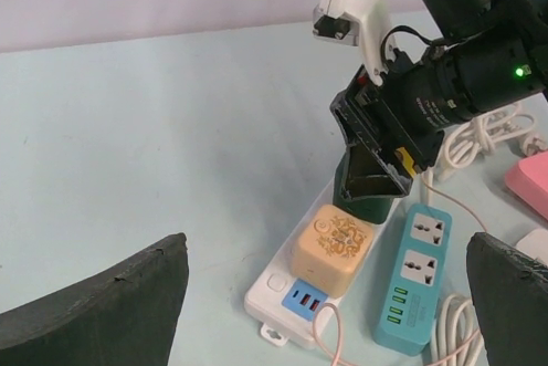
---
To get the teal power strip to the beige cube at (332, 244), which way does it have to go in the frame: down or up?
up
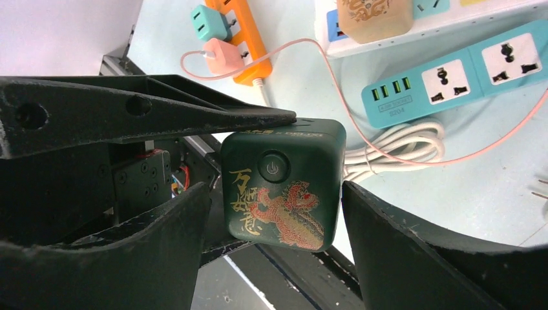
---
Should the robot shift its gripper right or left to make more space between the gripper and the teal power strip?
left
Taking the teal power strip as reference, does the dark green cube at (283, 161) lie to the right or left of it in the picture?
left
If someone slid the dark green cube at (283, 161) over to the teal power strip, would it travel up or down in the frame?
up
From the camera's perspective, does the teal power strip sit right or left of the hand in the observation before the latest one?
right
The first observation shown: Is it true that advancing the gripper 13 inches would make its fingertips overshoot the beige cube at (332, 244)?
yes
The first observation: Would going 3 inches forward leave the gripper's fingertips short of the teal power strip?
yes
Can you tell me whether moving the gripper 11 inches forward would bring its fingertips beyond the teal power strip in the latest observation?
yes
